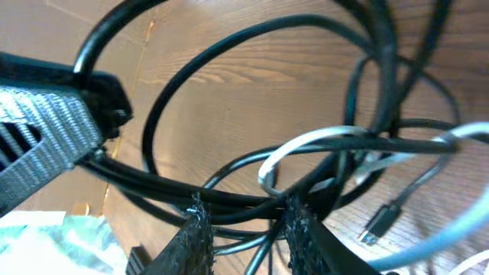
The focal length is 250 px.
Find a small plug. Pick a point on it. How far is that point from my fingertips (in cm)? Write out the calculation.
Where the fingertips would meet: pixel (241, 227), depth: about 9.5 cm
Small plug: pixel (380, 222), depth: about 21.4 cm
Forward = object depth - fingertip depth = 21.4 - 9.5 = 11.9 cm
Right of the fingertips: about 12.1 cm
Down from the fingertips: about 4.0 cm
Distance = sqrt(forward^2 + right^2 + down^2) = sqrt(11.9^2 + 12.1^2 + 4.0^2) = 17.4 cm
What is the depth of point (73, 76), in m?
0.069
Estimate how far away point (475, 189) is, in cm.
17.6
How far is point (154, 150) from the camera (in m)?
0.609
